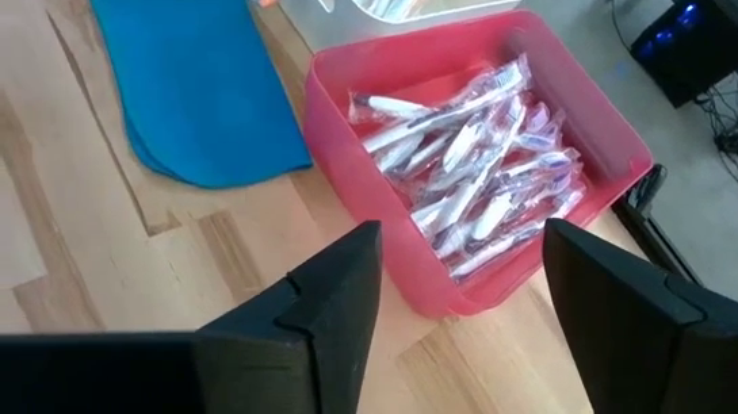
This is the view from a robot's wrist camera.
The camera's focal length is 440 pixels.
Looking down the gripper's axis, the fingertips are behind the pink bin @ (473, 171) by 21.2cm.
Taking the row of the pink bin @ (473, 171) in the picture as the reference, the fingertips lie below it.
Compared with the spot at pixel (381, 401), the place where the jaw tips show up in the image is higher.
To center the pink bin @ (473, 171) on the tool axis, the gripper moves 2.0cm right and 6.3cm down.
